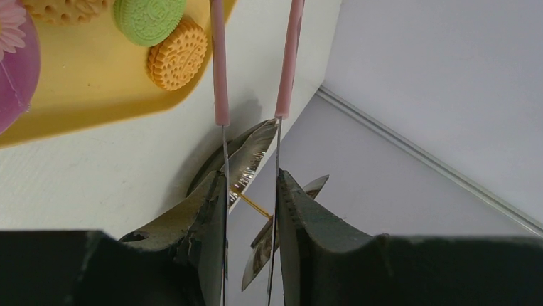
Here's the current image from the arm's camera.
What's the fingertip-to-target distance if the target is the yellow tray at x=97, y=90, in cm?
10.0 centimeters
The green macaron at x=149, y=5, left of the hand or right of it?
Left
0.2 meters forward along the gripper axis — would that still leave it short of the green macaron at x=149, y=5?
No
